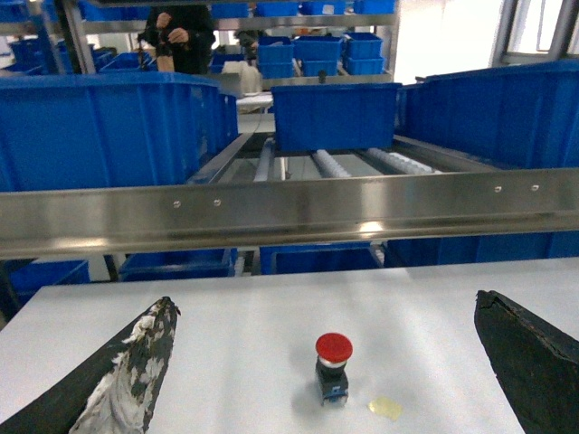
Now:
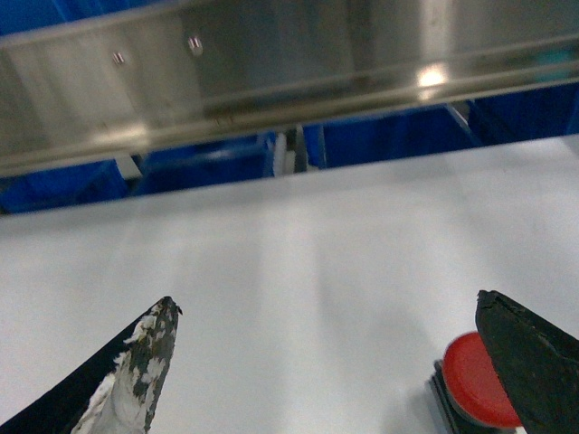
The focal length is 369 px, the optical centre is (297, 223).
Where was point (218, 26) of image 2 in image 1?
[230, 196]
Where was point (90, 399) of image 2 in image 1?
on the gripper
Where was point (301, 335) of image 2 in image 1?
[253, 356]
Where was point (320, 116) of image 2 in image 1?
[274, 242]
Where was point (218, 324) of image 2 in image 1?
[205, 350]
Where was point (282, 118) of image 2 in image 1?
[254, 241]
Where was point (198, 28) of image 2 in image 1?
[220, 195]
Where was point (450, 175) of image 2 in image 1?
[344, 282]
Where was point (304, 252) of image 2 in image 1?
[258, 316]
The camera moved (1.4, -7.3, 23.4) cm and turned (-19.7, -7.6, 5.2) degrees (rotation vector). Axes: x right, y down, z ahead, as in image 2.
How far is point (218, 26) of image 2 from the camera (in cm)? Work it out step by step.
Same point in image 1: (230, 196)
Lens distortion: small
Corrected for the turn = (230, 196) rotated by (19.7, 7.6, -5.2) degrees = (268, 66)
Parallax in x = 268 - 218 = 50 px
Pixels from centre = 268 - 297 = -29 px
Depth = (focal length * move right - pixels from centre * move ahead) / parallax = (369 * 1.4 - (-29) * 23.4) / 50 = (516.6 - (-678.6)) / 50 = 1195.2 / 50 = 23.9 cm
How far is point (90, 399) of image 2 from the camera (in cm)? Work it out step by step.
Same point in image 1: it moves with the camera, so can't triangulate
Estimated depth: about 6.5 cm
